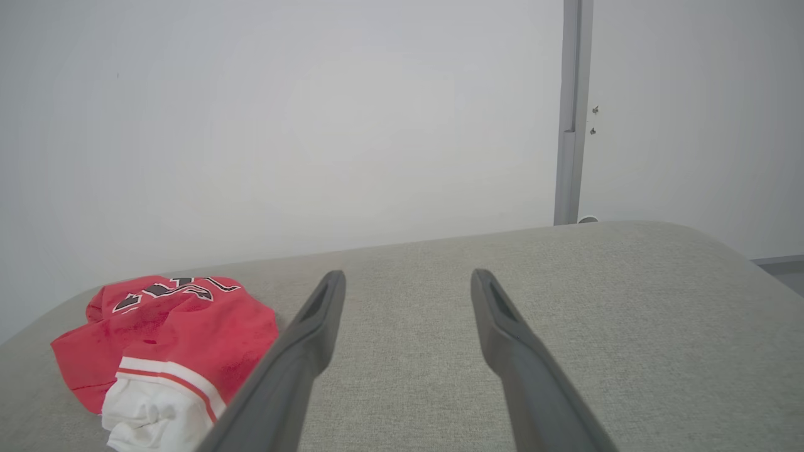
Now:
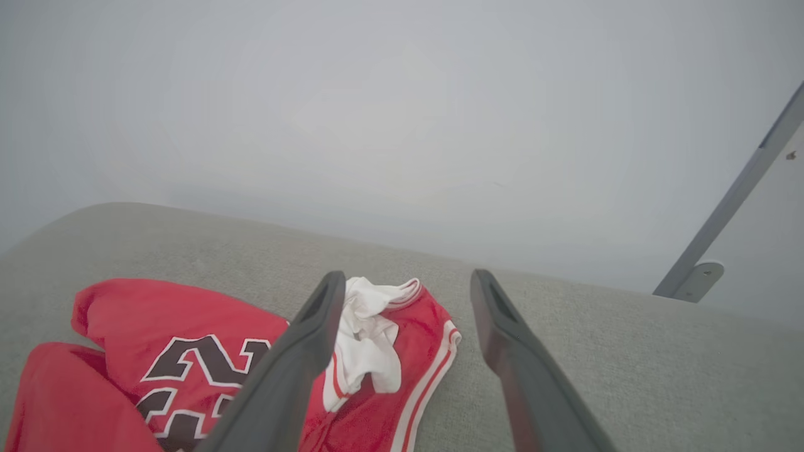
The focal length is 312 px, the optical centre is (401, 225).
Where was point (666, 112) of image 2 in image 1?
[514, 113]
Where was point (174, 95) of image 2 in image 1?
[178, 173]
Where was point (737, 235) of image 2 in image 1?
[605, 187]
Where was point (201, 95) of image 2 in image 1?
[200, 168]
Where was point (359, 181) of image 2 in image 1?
[330, 209]
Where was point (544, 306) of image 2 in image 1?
[471, 237]
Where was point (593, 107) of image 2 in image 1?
[471, 120]
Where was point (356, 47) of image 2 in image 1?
[314, 113]
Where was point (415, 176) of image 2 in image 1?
[371, 195]
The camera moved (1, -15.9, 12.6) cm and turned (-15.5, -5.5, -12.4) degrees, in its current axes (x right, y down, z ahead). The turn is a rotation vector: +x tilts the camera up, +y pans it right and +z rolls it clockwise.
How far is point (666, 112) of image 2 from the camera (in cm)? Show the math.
Match in image 1: (514, 113)
Lens distortion: too large to triangulate
Depth: about 33.9 cm
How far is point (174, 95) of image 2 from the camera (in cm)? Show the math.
Match in image 1: (178, 173)
Lens distortion: small
With the camera's turn undone = (178, 173) rotated by (15.5, 5.5, 12.4) degrees = (226, 39)
Parallax in y = 39 - 95 = -56 px
Pixels from centre = 39 - 225 = -186 px
Depth = (focal length * move down - pixels from centre * move ahead) / parallax = (312 * (-15.9) - (-186) * 12.6) / (-56) = (-4960.8 - (-2343.6)) / (-56) = -2617.2 / (-56) = 46.7 cm
